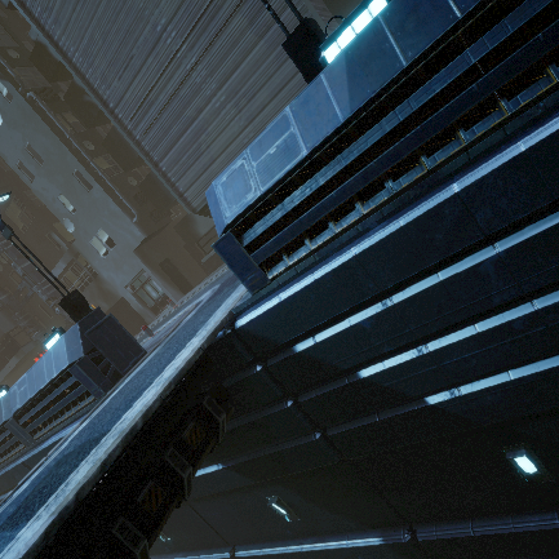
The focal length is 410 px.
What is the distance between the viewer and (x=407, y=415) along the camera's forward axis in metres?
7.05

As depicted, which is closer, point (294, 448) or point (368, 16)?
point (368, 16)

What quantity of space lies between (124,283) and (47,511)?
74.0 ft

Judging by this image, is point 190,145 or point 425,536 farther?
point 190,145

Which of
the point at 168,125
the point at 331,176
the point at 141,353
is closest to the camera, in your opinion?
the point at 331,176

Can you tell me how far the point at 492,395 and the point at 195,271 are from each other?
23097 millimetres

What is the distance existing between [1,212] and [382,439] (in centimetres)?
3151

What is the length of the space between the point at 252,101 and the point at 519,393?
14.4 meters

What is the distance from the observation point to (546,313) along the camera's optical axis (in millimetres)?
5581

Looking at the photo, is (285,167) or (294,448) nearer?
(285,167)

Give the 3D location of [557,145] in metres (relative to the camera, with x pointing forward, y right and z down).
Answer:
(4.81, 2.93, -1.39)

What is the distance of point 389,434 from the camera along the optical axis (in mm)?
7382

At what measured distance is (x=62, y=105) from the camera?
24.0m

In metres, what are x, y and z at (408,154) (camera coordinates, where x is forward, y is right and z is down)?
(5.73, 1.66, -1.59)

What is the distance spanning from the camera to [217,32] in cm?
1625

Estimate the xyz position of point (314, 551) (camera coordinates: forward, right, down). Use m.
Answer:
(9.97, 0.89, 6.99)

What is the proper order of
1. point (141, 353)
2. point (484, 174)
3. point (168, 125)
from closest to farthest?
point (484, 174) → point (141, 353) → point (168, 125)

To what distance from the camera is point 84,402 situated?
11326 millimetres

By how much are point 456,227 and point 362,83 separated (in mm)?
2242

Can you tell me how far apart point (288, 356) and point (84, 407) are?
26.0 ft

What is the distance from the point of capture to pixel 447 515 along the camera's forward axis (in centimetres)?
810

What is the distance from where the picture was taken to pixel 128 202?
2310cm

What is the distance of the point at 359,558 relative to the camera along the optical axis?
942 cm
